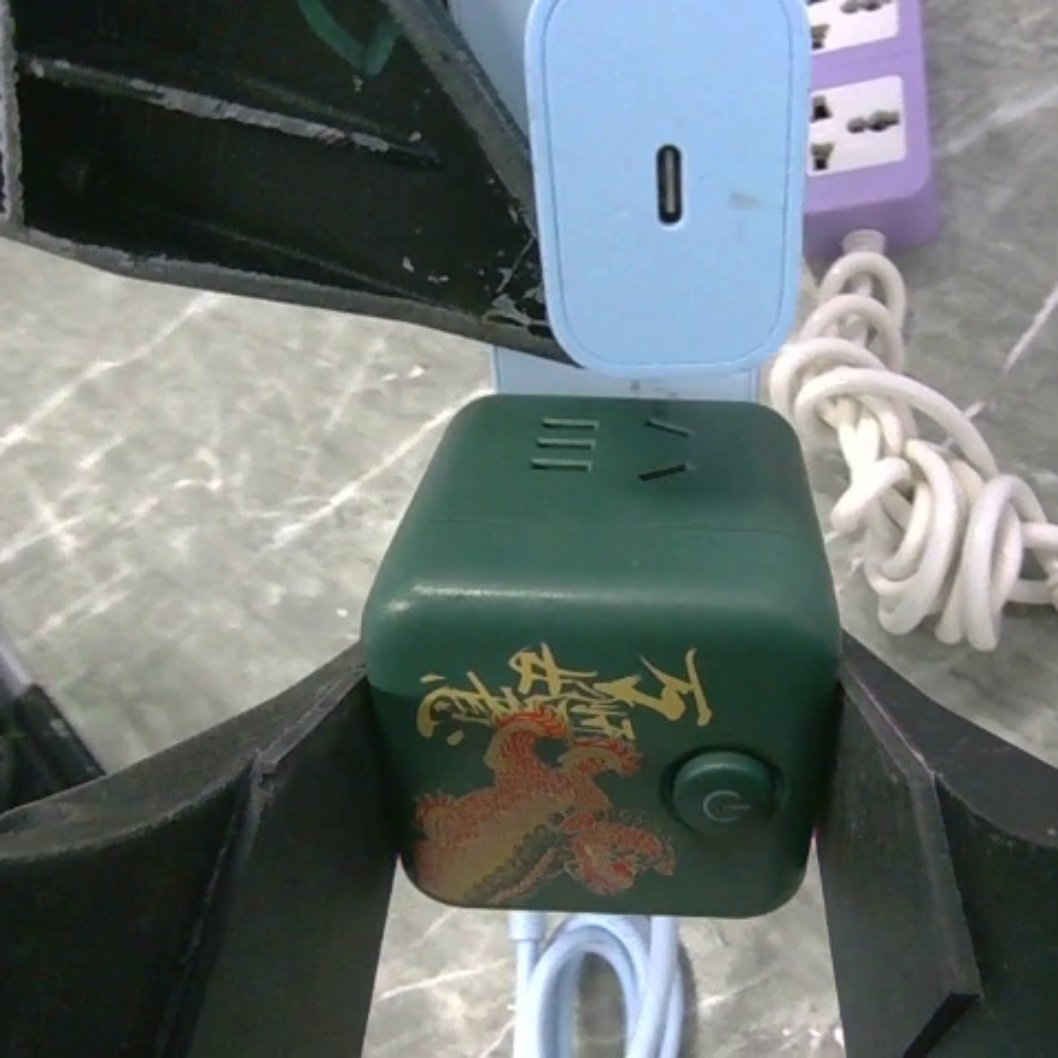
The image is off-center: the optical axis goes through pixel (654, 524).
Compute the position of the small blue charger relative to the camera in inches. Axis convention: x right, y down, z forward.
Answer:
(0.0, -1.7, 3.8)
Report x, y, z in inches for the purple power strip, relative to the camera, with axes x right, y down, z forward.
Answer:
(2.9, -4.2, 12.3)
